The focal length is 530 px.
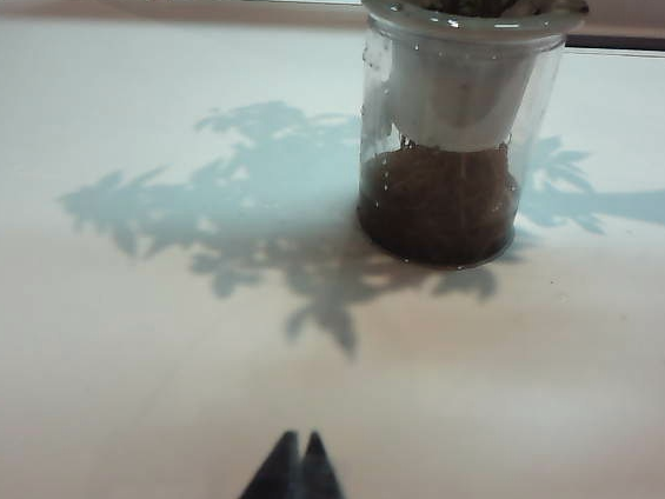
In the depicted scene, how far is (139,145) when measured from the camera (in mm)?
416

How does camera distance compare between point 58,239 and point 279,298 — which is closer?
point 279,298

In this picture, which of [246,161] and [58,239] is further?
[246,161]

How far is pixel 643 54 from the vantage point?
589mm

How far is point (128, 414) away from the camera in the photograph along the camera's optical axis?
0.237 m

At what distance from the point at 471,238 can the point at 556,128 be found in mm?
206

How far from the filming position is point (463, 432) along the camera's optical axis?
0.230 meters

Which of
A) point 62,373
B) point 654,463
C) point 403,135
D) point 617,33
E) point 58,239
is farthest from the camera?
point 617,33

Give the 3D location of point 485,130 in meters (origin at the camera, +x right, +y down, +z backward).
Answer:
(0.078, -0.061, -0.268)

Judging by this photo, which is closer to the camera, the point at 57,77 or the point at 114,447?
the point at 114,447

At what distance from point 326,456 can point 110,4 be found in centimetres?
67.4

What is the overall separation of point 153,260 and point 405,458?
0.180m

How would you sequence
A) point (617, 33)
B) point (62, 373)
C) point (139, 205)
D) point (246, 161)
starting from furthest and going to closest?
point (617, 33), point (246, 161), point (139, 205), point (62, 373)

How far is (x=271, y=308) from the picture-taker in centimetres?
28.5

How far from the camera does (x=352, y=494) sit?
0.689 feet

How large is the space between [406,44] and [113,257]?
20.1cm

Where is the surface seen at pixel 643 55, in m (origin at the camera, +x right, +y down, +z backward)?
(0.349, -0.218, -0.586)

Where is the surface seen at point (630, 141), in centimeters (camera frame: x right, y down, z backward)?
(24.6, -8.9, -43.2)

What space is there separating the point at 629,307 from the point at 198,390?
22.8cm

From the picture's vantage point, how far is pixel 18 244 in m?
0.324

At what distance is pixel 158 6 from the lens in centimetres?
68.5

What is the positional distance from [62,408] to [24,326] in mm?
60

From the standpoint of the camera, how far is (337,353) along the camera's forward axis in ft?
0.860
